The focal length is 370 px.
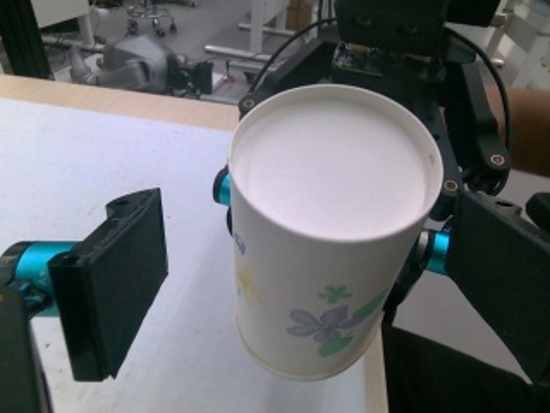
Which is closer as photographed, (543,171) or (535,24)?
(543,171)

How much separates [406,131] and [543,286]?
1.97 inches

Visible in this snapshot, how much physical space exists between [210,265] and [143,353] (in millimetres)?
82

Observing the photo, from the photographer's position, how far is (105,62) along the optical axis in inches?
74.86

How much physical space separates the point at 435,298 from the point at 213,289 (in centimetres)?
100.8

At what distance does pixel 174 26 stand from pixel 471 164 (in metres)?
3.334

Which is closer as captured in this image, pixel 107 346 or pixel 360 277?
pixel 107 346

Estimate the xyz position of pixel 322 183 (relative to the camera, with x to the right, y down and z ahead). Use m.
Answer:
(0.012, -0.006, 0.099)

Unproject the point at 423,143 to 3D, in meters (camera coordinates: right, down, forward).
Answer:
(0.039, -0.016, 0.098)

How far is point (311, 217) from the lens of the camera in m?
0.093

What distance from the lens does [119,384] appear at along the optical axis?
0.711ft

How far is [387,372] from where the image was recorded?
33.7 cm

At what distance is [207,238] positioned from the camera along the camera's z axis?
317mm

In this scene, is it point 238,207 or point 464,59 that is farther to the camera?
point 464,59

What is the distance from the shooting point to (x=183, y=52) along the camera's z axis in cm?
259.2

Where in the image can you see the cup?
[329,224]

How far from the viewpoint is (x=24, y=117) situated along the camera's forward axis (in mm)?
451

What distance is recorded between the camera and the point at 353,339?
0.423 ft
